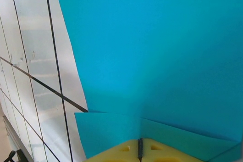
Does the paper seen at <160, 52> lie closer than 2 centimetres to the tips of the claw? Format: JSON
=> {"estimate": false}
